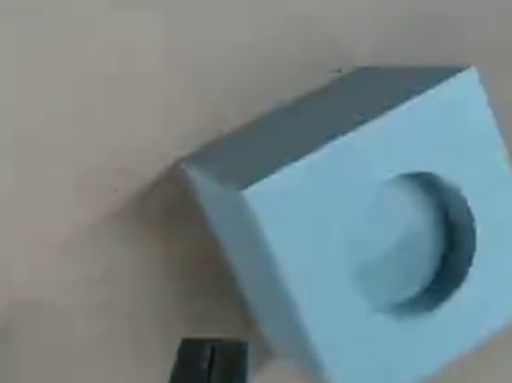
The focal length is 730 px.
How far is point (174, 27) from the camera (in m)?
0.294
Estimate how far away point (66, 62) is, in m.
0.282
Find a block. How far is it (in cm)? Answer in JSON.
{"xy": [367, 208], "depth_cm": 24.8}
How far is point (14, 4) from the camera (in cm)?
27.4
